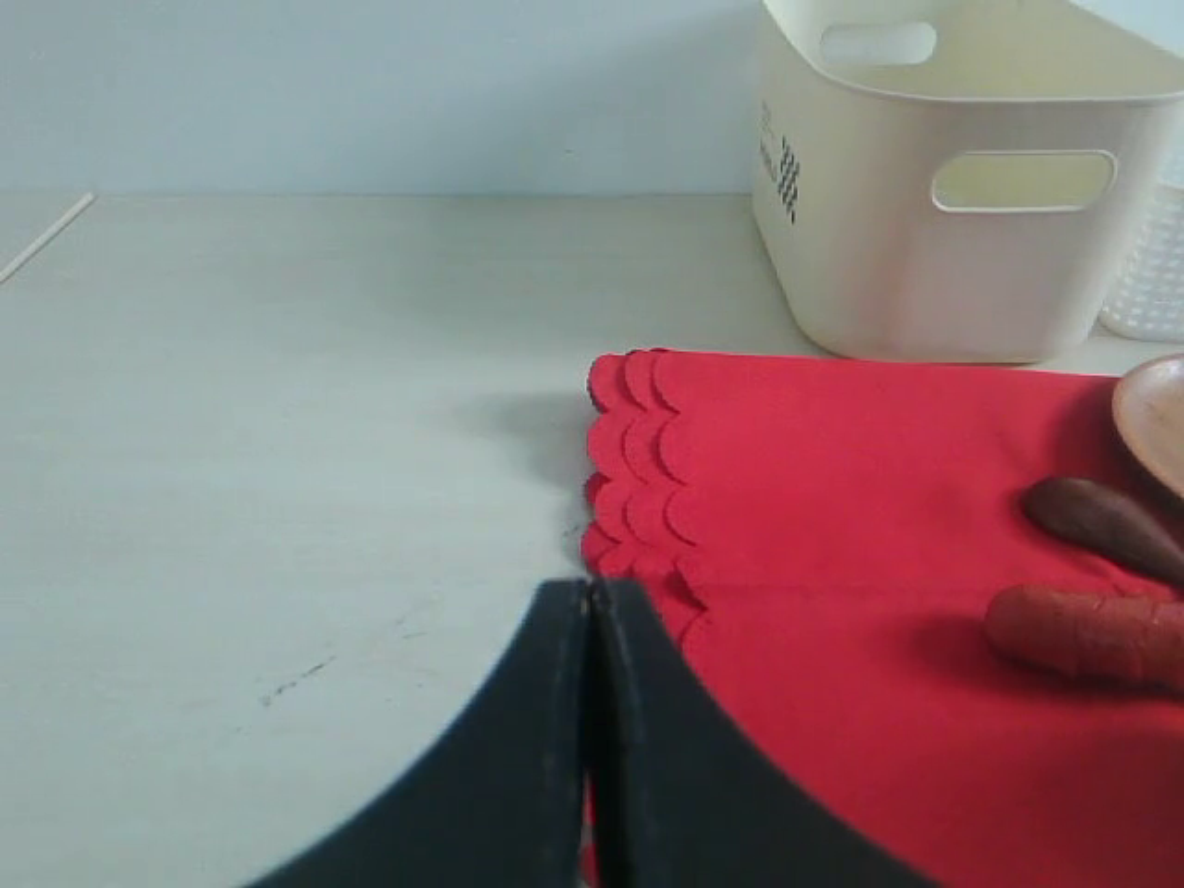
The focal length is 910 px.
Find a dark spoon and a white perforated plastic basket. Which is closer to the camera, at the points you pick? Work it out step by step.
Dark spoon: pixel (1083, 513), depth ~ 36.1 cm
White perforated plastic basket: pixel (1144, 304), depth ~ 47.6 cm
Depths: 36.1 < 47.6
Answer: dark spoon
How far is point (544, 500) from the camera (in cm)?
39.7
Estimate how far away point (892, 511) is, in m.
0.382
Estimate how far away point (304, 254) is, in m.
0.591
